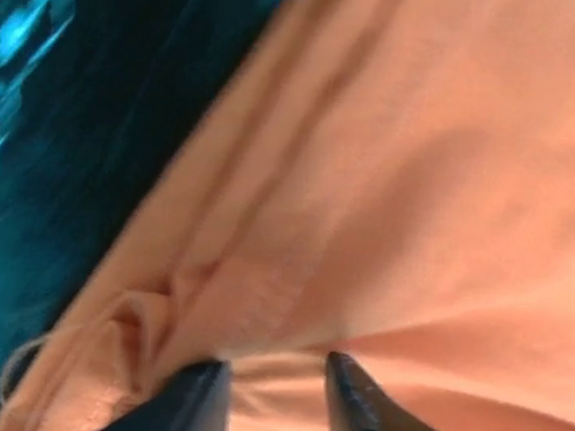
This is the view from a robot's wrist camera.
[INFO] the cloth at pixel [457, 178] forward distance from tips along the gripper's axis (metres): 0.016
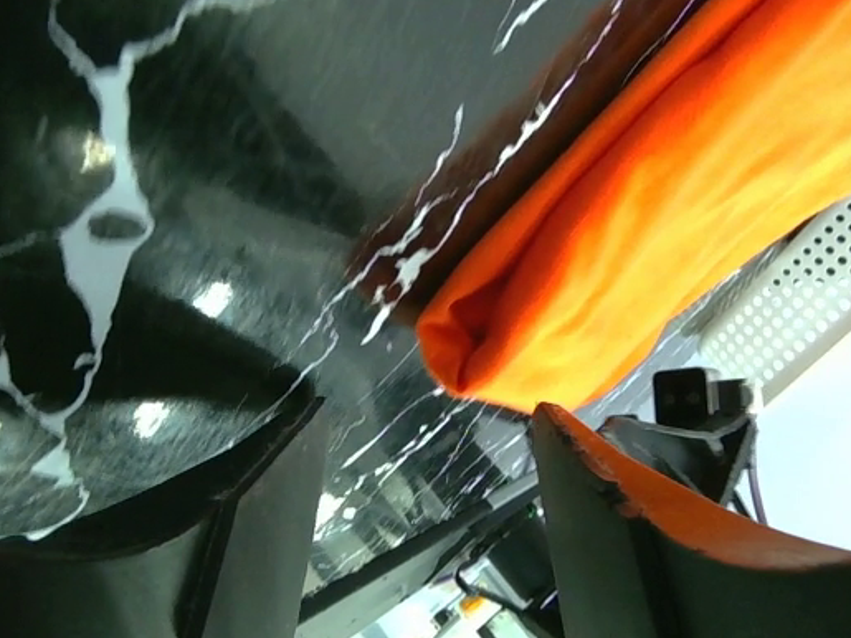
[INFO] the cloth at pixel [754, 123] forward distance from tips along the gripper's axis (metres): 0.058
